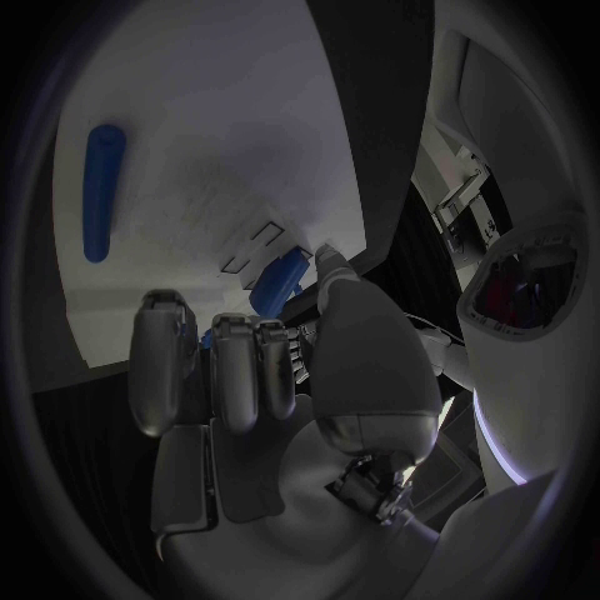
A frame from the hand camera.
Operator: Which is farther away in this picture, point (420, 185) or point (321, 163)?
Robot: point (420, 185)
Operator: From this vantage point, how far off is point (291, 284)? Use centimetres. Number only.
Robot: 15.1
Operator: What's the camera's distance to point (396, 153)? Use centimetres. Number only.
Robot: 11.4
Operator: how far point (420, 185) from point (275, 284)
Use centimetres. Number only.
Robot: 144.1
Operator: Tell me the distance between point (321, 163) and point (396, 153). Use centimetres. Number only.
Robot: 8.3
Operator: Which one is less deep in the scene, point (275, 284) or point (175, 190)?
Robot: point (175, 190)
Operator: depth from camera for point (155, 276)
Use centimetres. Number only.
Robot: 10.5
